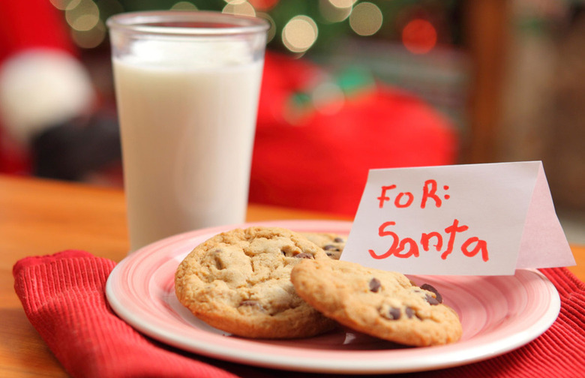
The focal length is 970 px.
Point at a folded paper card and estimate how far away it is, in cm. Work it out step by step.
Pixel: (459, 220)
Edge pixels: (353, 224), (558, 220)
Apparent span = √((558 - 353)² + (224 - 220)²) = 205 px
Actual span ≈ 9.3 cm
Depth = focal length · actual span / apparent span = 970 · 9.3 / 205 = 44.0 cm
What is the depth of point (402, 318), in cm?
37.0
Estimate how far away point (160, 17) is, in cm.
55.6
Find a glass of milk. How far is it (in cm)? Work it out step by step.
Pixel: (186, 116)
Edge pixels: (179, 231), (190, 13)
Apparent span = √((190 - 179)² + (231 - 13)²) = 218 px
Actual span ≈ 11.9 cm
Depth = focal length · actual span / apparent span = 970 · 11.9 / 218 = 52.9 cm
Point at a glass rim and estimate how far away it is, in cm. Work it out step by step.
Pixel: (187, 22)
Edge pixels: (106, 21), (269, 25)
Apparent span = √((269 - 106)² + (25 - 21)²) = 163 px
Actual span ≈ 9.3 cm
Depth = focal length · actual span / apparent span = 970 · 9.3 / 163 = 55.3 cm
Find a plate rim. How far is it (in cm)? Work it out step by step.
Pixel: (315, 362)
Edge pixels: (109, 298), (547, 328)
Apparent span = √((547 - 109)² + (328 - 298)²) = 439 px
Actual span ≈ 16.3 cm
Depth = focal length · actual span / apparent span = 970 · 16.3 / 439 = 36.0 cm
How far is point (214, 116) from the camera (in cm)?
52.4
